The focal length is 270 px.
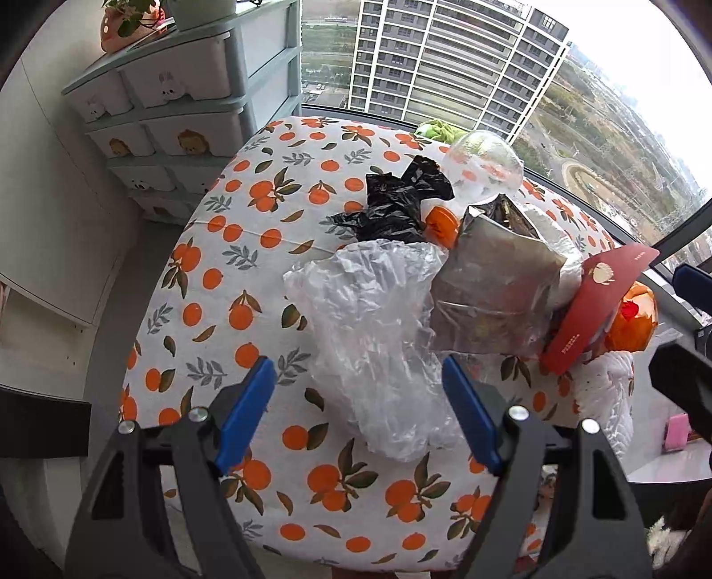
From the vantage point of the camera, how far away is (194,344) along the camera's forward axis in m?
0.20

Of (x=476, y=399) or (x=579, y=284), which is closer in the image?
(x=476, y=399)

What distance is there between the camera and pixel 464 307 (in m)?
0.20

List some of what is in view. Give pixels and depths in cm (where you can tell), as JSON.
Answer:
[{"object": "silver foil pouch", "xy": [494, 285], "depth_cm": 18.0}, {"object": "red envelope", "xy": [596, 303]}, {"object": "crumpled clear plastic bag", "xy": [374, 329]}, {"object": "orange cap", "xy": [442, 226], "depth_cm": 24.8}, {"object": "orange wrapper", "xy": [636, 321]}, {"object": "orange-print cloth", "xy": [249, 249], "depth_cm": 23.8}]

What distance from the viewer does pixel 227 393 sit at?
0.09 metres

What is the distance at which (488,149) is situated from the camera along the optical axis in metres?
0.22

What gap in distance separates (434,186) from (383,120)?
0.95m

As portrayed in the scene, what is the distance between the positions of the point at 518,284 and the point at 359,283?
0.12 m

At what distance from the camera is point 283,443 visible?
0.605ft

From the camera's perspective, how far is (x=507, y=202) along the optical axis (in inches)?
7.01

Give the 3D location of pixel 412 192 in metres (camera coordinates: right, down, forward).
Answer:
(0.048, -0.085, 0.226)

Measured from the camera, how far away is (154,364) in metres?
0.19

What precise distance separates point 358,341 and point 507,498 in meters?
0.11

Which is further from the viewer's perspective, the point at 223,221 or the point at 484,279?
the point at 223,221

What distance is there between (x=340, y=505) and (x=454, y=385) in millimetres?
160

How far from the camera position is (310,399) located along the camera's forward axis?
201 mm

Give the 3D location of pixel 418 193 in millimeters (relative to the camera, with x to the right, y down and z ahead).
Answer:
(55, -85, 228)

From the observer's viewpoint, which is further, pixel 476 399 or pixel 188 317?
pixel 188 317
